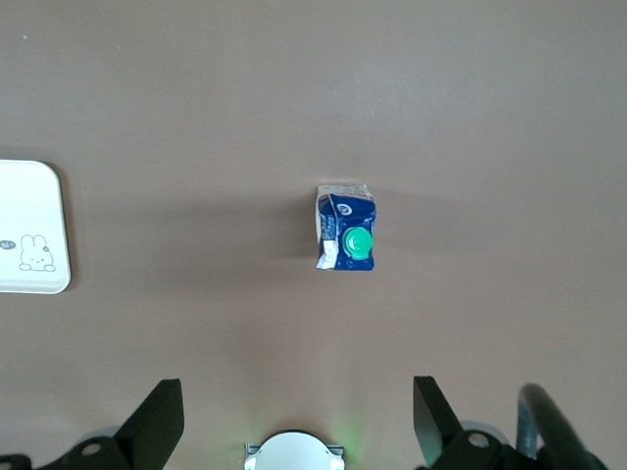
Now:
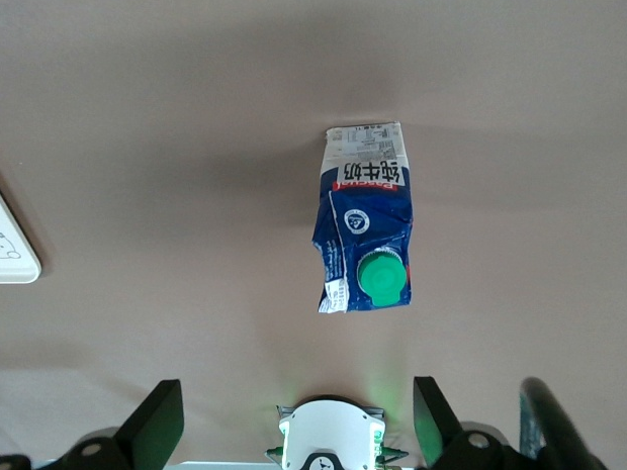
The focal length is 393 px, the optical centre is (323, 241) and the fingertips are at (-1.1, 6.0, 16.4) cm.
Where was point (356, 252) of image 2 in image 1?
[343, 227]
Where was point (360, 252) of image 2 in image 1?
[345, 227]
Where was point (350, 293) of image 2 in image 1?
[338, 251]
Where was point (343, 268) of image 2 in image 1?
[335, 232]
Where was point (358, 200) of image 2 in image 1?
[345, 200]
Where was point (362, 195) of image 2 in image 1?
[347, 199]
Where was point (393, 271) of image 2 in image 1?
[365, 236]
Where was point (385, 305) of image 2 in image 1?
[360, 260]
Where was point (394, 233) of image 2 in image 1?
[366, 216]
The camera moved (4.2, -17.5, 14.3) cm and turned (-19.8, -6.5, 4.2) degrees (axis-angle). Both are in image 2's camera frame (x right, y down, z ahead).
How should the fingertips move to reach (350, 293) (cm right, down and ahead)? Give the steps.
Match in image 1: (338, 251)
Lens distortion: small
Corrected for the turn = (338, 251) rotated by (19.8, 6.5, -4.2) degrees = (381, 107)
Shift in y = 107 - 293 = -186 px
Pixels from centre = 107 - 241 = -134 px
Depth = (focal length * move down - pixels from centre * move ahead) / shift = (393 * (-17.5) - (-134) * 14.3) / (-186) = (-6877.5 - (-1916.2)) / (-186) = -4961.3 / (-186) = 26.7 cm
Right of the camera = (x - centre x) * depth / focal length = (350 - 323) * 26.7 / 393 = 1.8 cm
Down from the camera = (y - centre y) * depth / focal length = (293 - 241) * 26.7 / 393 = 3.5 cm
Offset = (right, down, depth) - fingertips = (1.8, 3.5, 26.7) - (-1.1, 6.0, 16.4) = (2.9, -2.5, 10.3) cm
Between the fingers? no
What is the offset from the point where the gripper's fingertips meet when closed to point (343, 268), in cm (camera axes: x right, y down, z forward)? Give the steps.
Match in image 1: (335, 232)
Lens distortion: small
Corrected for the turn = (335, 232) rotated by (19.8, 6.5, -4.2) degrees = (377, 86)
Shift in y = 86 - 268 = -182 px
Pixels from centre = 86 - 241 = -155 px
Depth = (focal length * move down - pixels from centre * move ahead) / shift = (393 * (-17.5) - (-155) * 14.3) / (-182) = (-6877.5 - (-2216.5)) / (-182) = -4661 / (-182) = 25.6 cm
Right of the camera = (x - centre x) * depth / focal length = (343 - 323) * 25.6 / 393 = 1.3 cm
Down from the camera = (y - centre y) * depth / focal length = (268 - 241) * 25.6 / 393 = 1.8 cm
Offset = (right, down, depth) - fingertips = (1.3, 1.8, 25.6) - (-1.1, 6.0, 16.4) = (2.4, -4.2, 9.2) cm
Between the fingers? no
